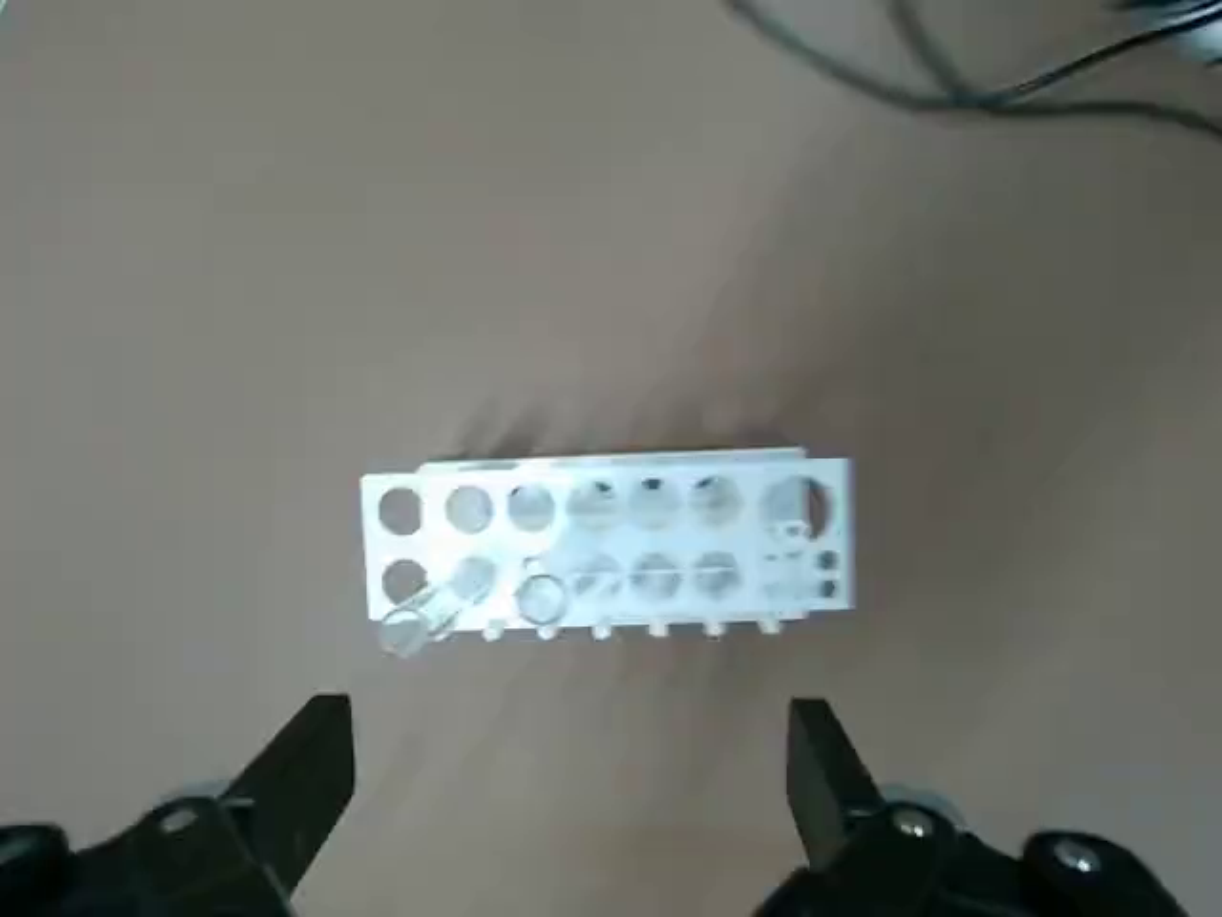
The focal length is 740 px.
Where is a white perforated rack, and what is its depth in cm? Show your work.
Pixel: (606, 541)
Edges: (366, 562), (852, 532)
Apparent size = √((852 - 366)² + (562 - 532)²) = 487 px
Actual size ≈ 22.5 cm
Distance from the camera = focal length · actual size / apparent size = 740 · 22.5 / 487 = 34.2 cm
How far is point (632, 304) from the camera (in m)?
0.426
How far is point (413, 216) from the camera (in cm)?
42.8
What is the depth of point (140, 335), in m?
0.440
